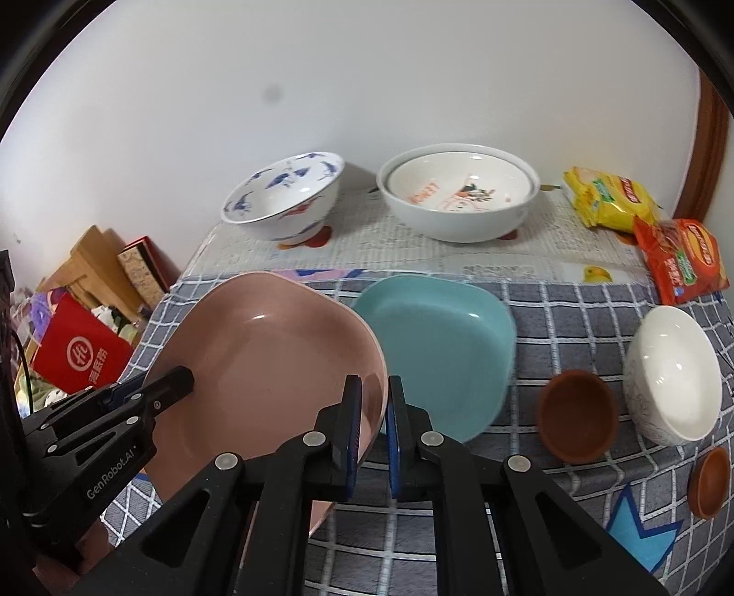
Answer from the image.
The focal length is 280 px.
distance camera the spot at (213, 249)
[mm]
423
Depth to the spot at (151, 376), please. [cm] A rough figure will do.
13
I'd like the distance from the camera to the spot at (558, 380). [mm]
171
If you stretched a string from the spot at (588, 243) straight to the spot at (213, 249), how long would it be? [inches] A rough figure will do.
22
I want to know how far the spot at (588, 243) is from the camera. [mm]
274
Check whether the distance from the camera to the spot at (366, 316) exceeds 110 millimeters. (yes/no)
yes
